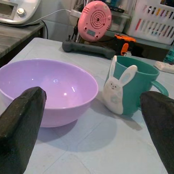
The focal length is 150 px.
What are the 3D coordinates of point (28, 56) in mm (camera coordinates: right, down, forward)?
(-179, -93, 433)

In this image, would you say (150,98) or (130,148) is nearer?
(150,98)

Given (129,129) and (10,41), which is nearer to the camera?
(129,129)

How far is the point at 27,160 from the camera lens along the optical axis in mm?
71

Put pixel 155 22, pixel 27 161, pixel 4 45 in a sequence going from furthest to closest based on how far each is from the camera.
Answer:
pixel 155 22 → pixel 4 45 → pixel 27 161

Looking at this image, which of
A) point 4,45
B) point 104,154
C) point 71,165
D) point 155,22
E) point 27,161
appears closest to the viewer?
point 27,161

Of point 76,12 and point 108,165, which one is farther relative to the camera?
point 76,12

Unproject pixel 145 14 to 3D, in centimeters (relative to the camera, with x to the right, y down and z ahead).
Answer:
(24.5, -30.4, 62.4)

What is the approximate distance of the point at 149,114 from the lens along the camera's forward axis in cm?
9.2

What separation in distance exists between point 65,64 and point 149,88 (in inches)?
6.16

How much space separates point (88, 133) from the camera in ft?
0.748

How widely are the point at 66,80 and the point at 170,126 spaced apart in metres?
0.221

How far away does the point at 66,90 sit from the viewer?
0.266 m

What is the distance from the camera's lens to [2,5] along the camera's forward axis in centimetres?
65.0

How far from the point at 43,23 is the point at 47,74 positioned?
2.440 ft

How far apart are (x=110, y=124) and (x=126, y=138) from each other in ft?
0.109

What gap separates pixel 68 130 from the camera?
0.730 ft

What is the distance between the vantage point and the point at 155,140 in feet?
0.279

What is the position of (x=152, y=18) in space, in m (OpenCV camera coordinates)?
(0.278, -0.290, 0.634)

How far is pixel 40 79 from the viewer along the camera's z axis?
10.32 inches

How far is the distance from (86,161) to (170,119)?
14.5 cm

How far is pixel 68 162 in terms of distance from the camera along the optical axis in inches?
7.05

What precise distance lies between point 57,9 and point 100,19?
470mm
